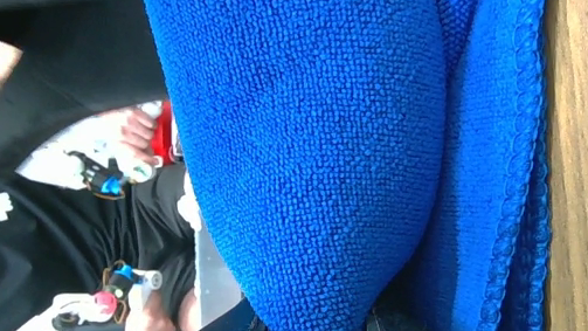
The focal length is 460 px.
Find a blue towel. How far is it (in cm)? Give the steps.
Pixel: (353, 74)
Opposite edges: (203, 214), (547, 214)
Span in the image = 547 − 203 = 344 px
Physical span ≈ 7.4 cm
Distance = focal length × physical span / span in the image = 460 × 7.4 / 344 = 9.9 cm
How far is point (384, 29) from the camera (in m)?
0.096
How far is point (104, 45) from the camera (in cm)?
15.5
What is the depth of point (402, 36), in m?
0.098
